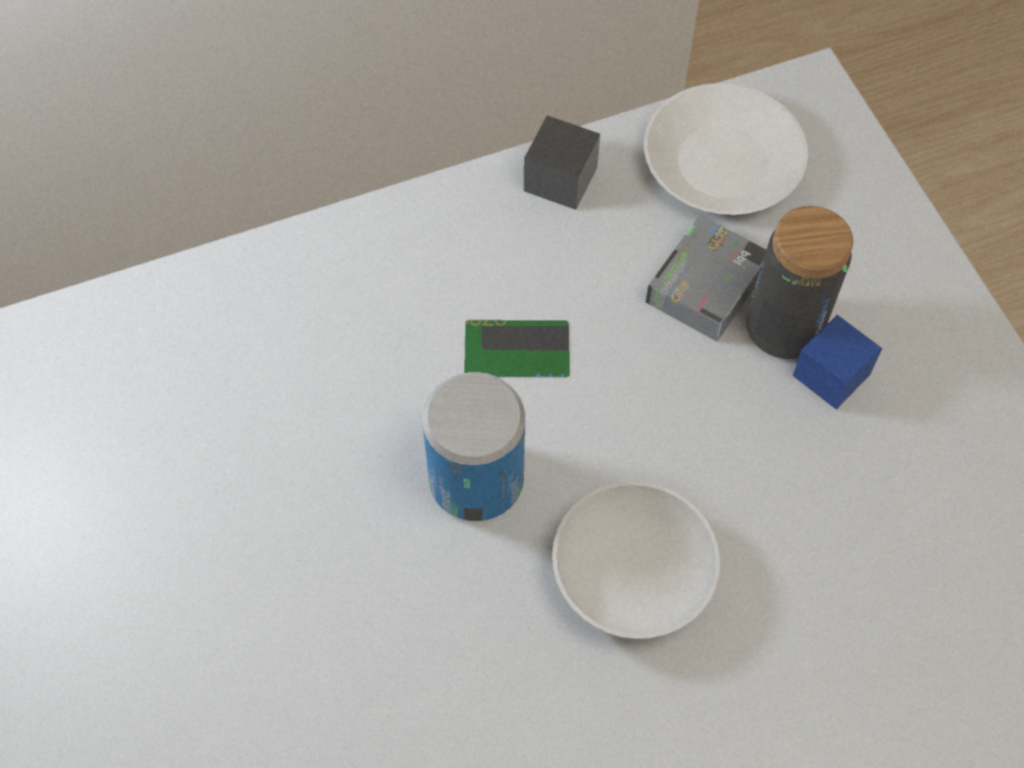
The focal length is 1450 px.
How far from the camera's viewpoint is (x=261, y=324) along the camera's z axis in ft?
3.919

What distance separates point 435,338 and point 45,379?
316mm

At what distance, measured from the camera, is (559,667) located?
105.6cm

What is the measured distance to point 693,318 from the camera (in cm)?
118.0

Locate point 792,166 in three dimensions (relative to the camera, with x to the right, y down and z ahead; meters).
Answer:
(0.243, -0.188, 1.253)

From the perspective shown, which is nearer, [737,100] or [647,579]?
[647,579]

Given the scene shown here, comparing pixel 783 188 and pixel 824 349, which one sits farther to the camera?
pixel 783 188

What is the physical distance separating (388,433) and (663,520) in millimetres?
227

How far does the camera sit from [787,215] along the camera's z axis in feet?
3.556

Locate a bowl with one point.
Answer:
[636, 560]

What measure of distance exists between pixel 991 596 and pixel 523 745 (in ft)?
1.208

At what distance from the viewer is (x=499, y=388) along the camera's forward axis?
41.00 inches

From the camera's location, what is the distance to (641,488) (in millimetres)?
1092

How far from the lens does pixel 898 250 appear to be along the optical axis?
4.043ft

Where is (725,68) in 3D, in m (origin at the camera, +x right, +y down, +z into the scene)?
(0.348, -0.514, 2.360)

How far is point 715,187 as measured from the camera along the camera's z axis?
1258 mm

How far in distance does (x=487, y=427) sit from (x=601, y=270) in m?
0.250

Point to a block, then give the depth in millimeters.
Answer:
[836,361], 1128 millimeters
